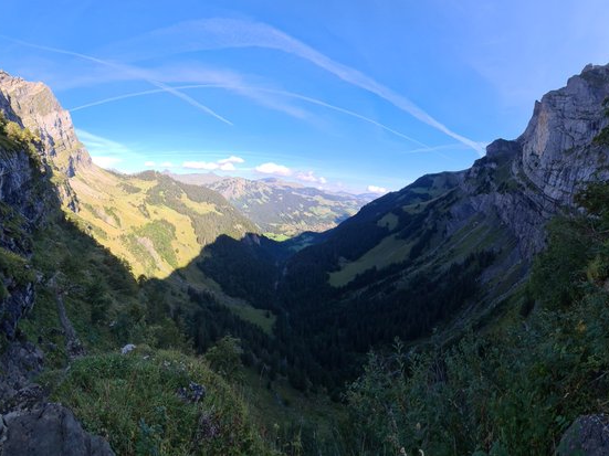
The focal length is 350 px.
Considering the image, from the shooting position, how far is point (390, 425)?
7.96 meters

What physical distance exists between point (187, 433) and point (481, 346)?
9396 mm

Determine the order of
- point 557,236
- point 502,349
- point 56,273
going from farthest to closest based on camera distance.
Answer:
point 56,273
point 557,236
point 502,349

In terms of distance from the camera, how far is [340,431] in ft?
37.9

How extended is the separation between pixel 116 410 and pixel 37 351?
23034 mm

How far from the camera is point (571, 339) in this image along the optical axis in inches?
324

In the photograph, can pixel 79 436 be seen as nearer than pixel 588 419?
No

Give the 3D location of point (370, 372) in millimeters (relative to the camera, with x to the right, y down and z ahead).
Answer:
(1935, 4224, 10238)

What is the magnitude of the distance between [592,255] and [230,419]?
885 inches

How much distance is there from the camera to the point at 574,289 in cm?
2187

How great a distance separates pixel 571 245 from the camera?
1009 inches

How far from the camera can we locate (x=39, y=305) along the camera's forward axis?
36.3m

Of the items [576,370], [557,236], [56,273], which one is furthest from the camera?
[56,273]

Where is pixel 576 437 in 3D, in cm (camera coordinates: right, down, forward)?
(467, 361, 603)

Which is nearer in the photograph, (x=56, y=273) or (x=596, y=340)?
(x=596, y=340)

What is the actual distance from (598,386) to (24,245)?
52833 mm

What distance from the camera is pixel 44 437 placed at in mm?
7948

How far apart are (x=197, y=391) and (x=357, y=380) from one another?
5.47 meters

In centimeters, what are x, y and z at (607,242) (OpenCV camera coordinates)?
(1172, 55, 1359)

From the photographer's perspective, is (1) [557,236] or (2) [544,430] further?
(1) [557,236]

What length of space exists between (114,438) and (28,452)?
1.71 metres

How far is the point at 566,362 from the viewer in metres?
7.72

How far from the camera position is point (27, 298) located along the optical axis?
28.6 meters
